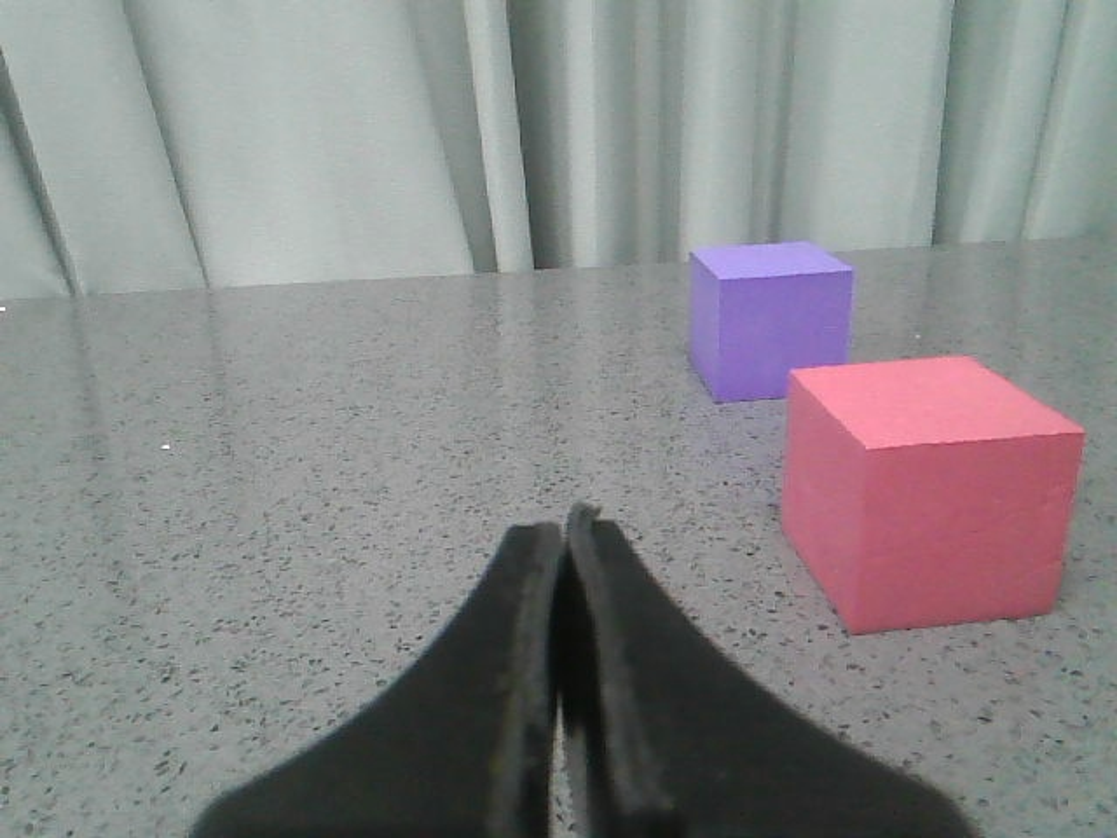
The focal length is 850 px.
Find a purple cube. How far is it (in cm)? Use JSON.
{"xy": [770, 318], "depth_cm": 38.4}
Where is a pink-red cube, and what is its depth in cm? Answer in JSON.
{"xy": [924, 491], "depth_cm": 22.7}
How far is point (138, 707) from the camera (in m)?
0.229
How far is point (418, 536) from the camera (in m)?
0.300
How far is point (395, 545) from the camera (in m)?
0.296
